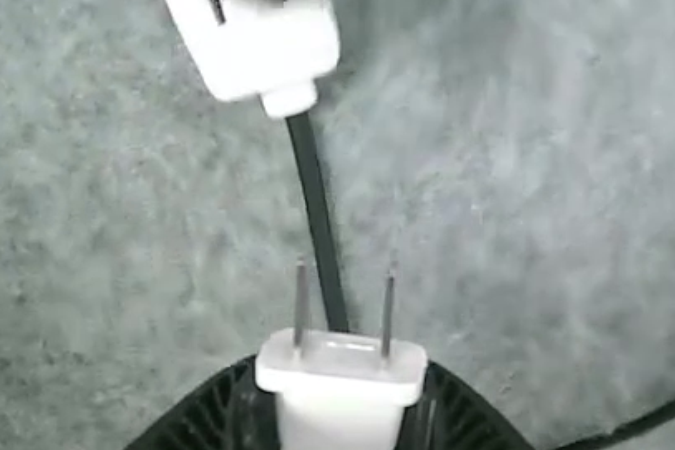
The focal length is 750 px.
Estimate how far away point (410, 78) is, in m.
0.168
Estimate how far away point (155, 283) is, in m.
0.188
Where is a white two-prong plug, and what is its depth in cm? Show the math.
Position in the image: (347, 389)
Edges: (257, 384), (395, 437)
Apparent span = √((395 − 257)² + (437 − 384)²) = 148 px
Physical span ≈ 2.4 cm
Distance from the camera = focal length × physical span / apparent span = 750 × 2.4 / 148 = 12.2 cm
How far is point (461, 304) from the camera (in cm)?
19.4
